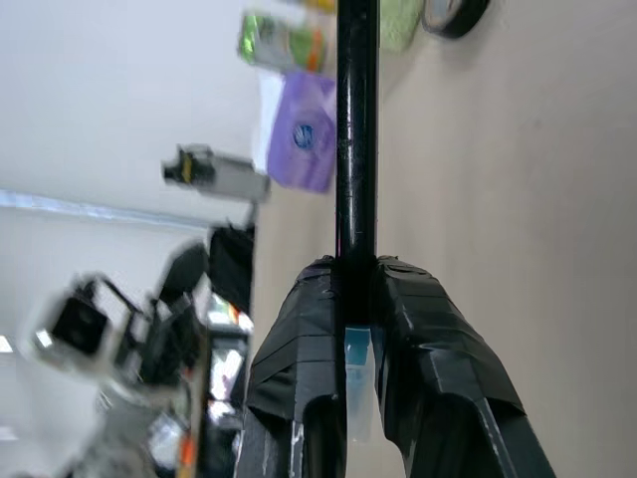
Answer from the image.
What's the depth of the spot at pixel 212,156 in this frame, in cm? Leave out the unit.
72.2
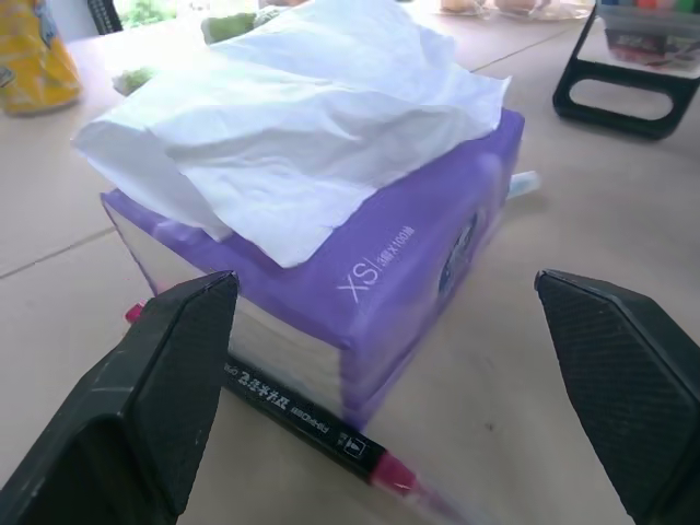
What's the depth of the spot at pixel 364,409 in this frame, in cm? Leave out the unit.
12.7
